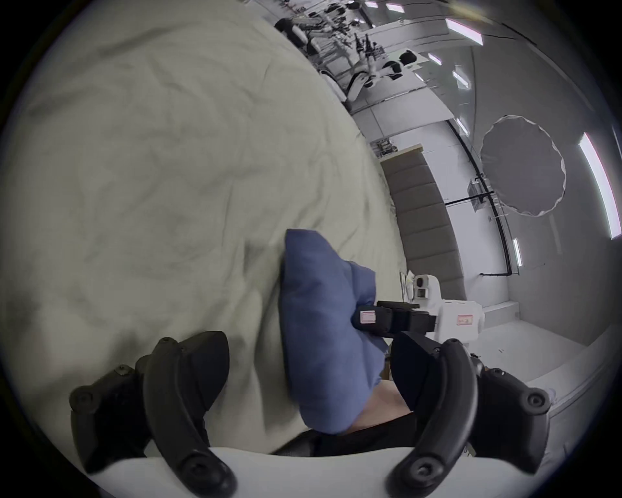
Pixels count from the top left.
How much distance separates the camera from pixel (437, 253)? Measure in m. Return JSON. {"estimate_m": 0.932}
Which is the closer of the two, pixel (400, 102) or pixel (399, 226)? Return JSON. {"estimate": "pixel (399, 226)"}
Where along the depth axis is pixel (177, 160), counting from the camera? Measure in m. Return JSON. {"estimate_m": 0.098}
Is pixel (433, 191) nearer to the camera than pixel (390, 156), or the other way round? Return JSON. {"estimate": "pixel (433, 191)"}
